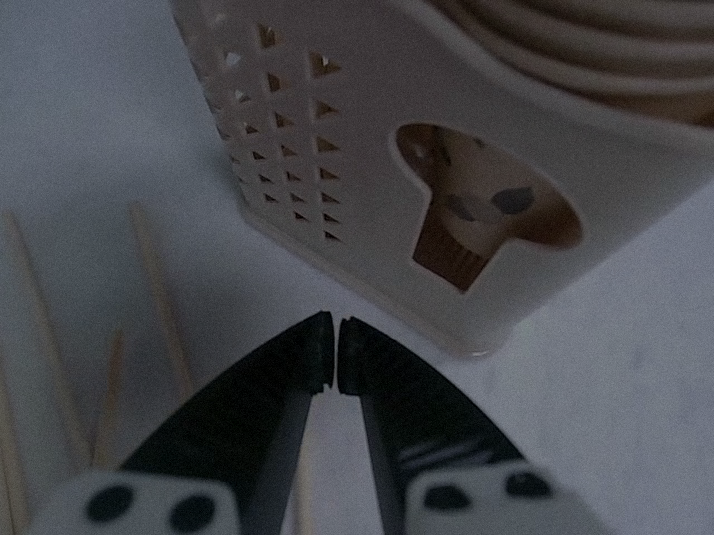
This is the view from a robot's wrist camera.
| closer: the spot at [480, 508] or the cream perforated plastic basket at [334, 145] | The spot at [480, 508]. |
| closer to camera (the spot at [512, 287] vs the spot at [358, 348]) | The spot at [358, 348]. |
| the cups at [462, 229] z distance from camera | 6 in. |
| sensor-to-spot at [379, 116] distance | 5 in. |
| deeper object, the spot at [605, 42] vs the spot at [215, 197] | The spot at [215, 197]. |
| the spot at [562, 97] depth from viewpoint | 3 in. |
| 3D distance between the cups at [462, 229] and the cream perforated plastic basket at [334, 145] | 2 in. |
